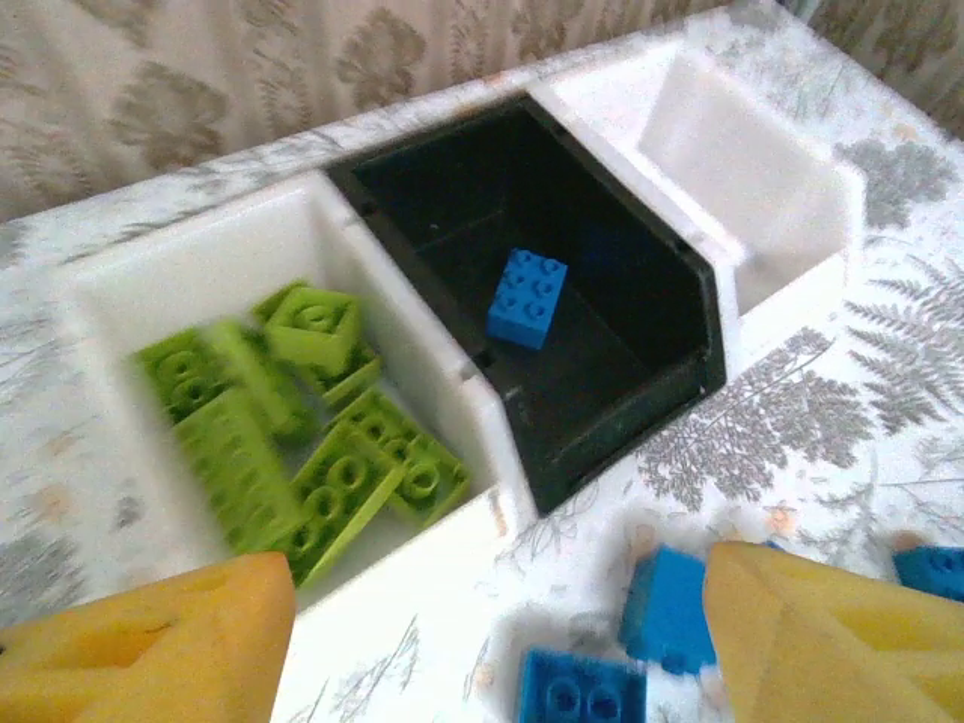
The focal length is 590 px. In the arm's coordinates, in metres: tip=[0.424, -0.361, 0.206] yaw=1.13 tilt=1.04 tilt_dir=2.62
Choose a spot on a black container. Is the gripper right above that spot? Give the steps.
Black container: at (603, 430)
Where the gripper would land: (441, 682)
Offset right in the picture ≈ 0.065 m
Offset up in the picture ≈ 0.095 m
Picture right, in the arm's axes = (cos(yaw), sin(yaw)) = (cos(1.13), sin(1.13)) = (0.427, 0.904)
Picture up, in the arm's axes = (-sin(yaw), cos(yaw)) = (-0.904, 0.427)
Move = offset right · picture right + offset up · picture up = 0.065 · (0.427, 0.904) + 0.095 · (-0.904, 0.427) = (-0.058, 0.099) m
Target = tip + move = (0.424, -0.361) + (-0.058, 0.099) = (0.366, -0.262) m
Distance to move = √((-0.058)² + 0.099²) = 0.115 m
Lined up (within 0.02 m)? 0.115 ≥ 0.02, so no
